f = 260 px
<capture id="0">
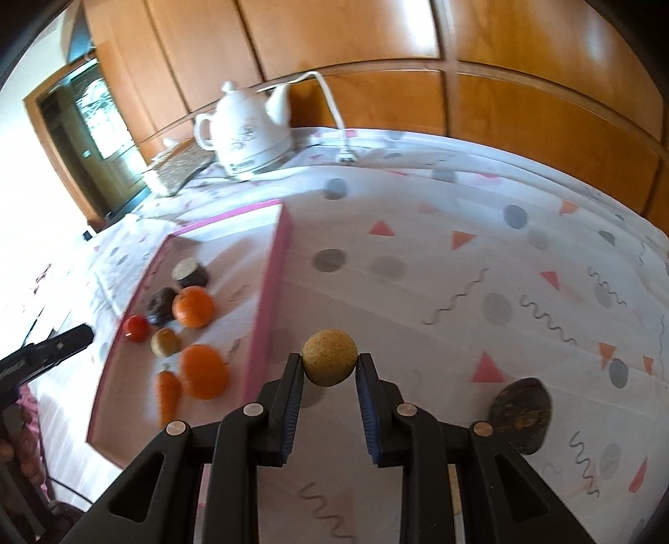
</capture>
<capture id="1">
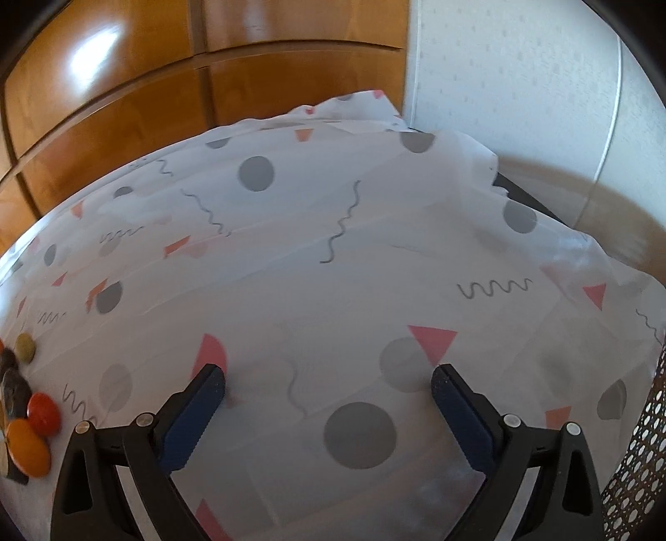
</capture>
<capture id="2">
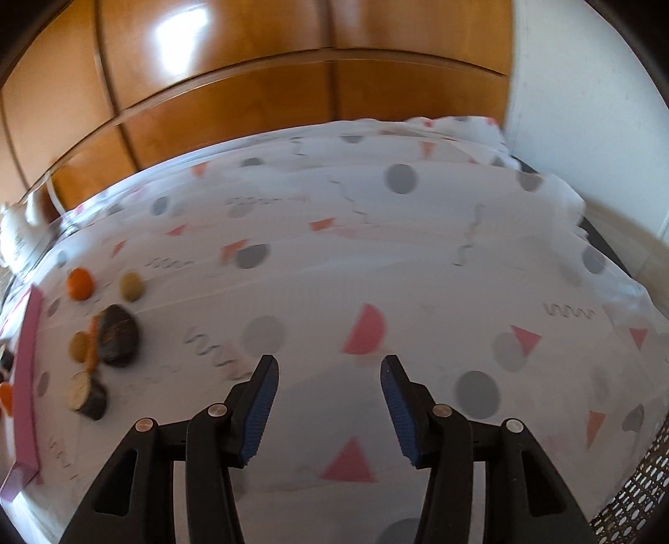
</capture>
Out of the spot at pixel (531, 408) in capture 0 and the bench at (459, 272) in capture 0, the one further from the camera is the bench at (459, 272) in capture 0.
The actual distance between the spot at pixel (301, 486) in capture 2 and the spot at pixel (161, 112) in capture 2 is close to 52.6cm.
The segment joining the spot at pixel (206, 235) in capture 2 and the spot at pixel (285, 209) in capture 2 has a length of 8.7cm.
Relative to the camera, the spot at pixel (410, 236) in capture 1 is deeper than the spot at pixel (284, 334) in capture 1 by 4.6cm.
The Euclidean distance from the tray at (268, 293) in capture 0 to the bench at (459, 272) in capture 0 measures 16.5cm.
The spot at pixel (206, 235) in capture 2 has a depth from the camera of 23.8cm.
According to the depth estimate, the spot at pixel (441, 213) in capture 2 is 22.0cm from the camera.
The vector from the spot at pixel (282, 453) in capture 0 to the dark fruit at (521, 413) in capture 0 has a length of 13.5cm.
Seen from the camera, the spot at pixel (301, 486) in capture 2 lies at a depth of 10.1cm.
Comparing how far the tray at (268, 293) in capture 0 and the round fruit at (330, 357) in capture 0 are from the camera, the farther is the tray.
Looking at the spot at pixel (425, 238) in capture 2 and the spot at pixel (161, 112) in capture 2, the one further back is the spot at pixel (161, 112) in capture 2.
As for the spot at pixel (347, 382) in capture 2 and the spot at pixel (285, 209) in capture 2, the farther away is the spot at pixel (285, 209) in capture 2.
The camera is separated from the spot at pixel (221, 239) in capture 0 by 30.5cm.
